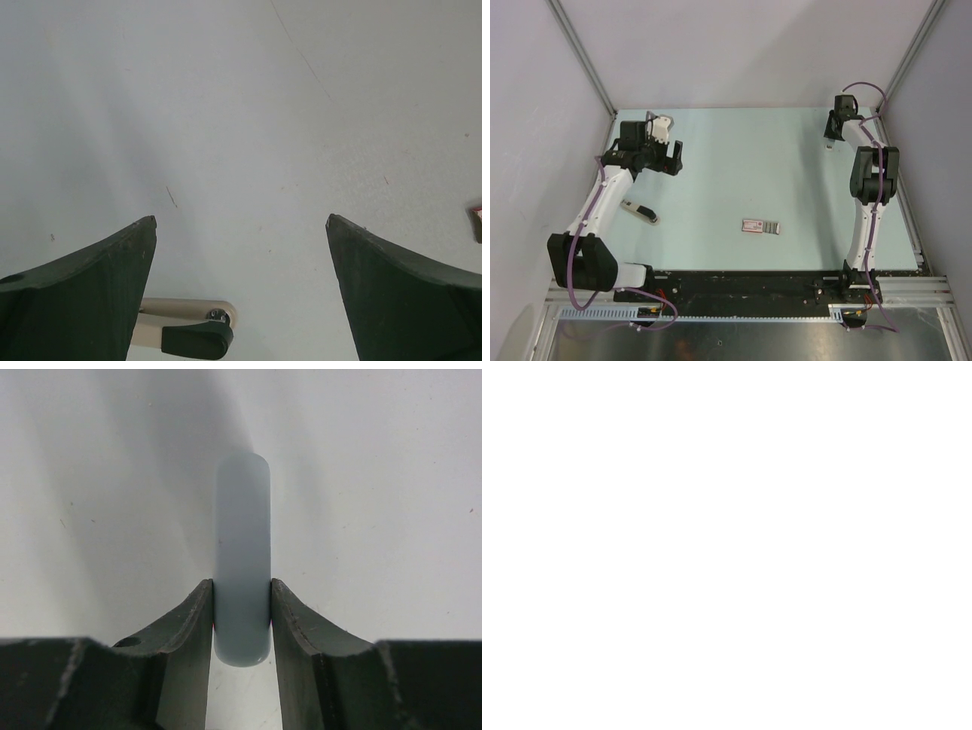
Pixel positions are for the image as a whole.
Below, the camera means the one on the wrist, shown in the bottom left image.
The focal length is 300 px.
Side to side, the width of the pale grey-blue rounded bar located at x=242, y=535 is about 0.03m.
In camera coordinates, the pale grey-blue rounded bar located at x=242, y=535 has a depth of 0.14m.
